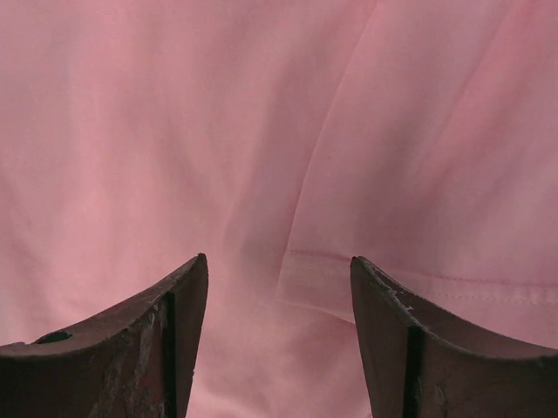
Checking: how far is the spot at (236, 170) from my camera right now? Use centimeters.
16.0 cm.
How far is the spot at (156, 361) to the spot at (236, 170)? Use centimeters.
9.0 cm.
depth from camera for the spot at (58, 303)
Use centimeters.
19.2 cm.
Find the depth of the spot at (156, 361). Use centimeters.
8.7 cm.
